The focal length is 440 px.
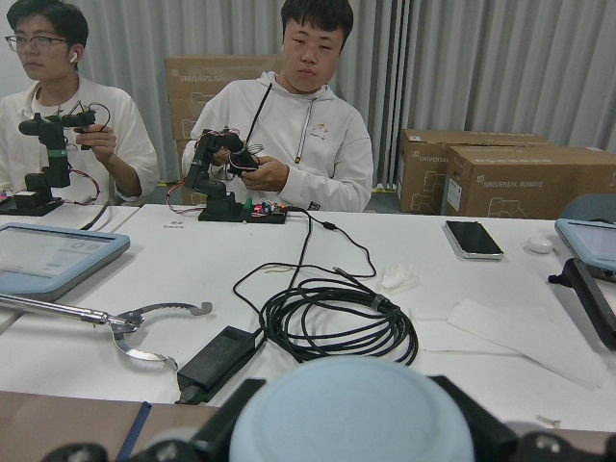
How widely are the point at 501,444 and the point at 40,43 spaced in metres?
1.51

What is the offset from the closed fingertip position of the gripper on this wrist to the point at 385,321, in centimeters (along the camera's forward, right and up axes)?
(48.1, 9.3, -7.5)

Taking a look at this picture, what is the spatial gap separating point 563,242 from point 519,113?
238.6 cm

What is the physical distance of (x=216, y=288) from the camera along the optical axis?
0.75 meters

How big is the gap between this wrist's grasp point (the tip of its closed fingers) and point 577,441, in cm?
34.6

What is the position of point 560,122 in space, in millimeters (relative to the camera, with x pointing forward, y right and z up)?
(3025, 1685, 719)

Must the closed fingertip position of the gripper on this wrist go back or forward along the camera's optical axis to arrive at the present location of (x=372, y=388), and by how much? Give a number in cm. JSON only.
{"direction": "back", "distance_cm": 3.6}

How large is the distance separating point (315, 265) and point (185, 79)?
211.2 cm

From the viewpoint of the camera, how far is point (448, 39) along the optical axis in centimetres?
280.0

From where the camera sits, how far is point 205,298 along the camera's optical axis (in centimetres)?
72.2

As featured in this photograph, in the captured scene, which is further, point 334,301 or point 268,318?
point 334,301

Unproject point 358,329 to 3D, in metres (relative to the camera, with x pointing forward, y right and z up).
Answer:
(0.610, 0.062, -0.139)

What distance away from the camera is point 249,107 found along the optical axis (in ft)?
4.38

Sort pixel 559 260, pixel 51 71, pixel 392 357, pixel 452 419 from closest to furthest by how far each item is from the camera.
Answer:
pixel 452 419
pixel 392 357
pixel 559 260
pixel 51 71

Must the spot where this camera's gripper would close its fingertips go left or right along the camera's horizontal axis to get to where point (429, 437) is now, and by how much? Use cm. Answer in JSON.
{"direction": "right", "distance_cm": 1.7}

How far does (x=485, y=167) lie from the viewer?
232.8 cm

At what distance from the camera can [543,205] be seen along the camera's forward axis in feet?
7.98

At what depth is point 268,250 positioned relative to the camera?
879mm

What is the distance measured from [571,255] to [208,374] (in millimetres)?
734

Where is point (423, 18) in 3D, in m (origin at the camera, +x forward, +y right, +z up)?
(2.751, 0.679, 1.297)

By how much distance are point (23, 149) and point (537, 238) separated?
1437mm

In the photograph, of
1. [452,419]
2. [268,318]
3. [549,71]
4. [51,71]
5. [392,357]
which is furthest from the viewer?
[549,71]

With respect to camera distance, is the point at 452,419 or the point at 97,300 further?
the point at 97,300

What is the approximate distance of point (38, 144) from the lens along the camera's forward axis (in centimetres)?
133.5

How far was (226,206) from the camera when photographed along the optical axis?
1.01 m

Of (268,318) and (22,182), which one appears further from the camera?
(22,182)

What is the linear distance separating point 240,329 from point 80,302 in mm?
268
